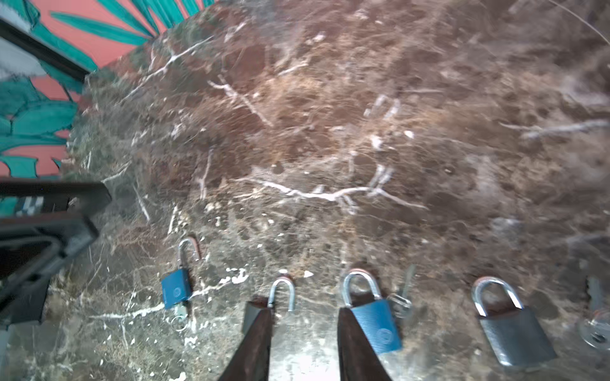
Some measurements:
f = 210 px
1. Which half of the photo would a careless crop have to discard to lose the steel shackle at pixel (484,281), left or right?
Right.
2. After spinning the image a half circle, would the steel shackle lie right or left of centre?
Left.
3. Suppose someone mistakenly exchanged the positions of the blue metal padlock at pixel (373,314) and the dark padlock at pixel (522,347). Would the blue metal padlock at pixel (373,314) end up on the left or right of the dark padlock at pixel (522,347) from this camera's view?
Right.
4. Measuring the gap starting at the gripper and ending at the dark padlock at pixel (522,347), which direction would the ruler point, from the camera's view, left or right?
Right.
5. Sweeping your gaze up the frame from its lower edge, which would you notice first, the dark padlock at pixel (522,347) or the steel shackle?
The dark padlock.
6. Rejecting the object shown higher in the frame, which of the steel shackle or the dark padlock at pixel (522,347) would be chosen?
The dark padlock.
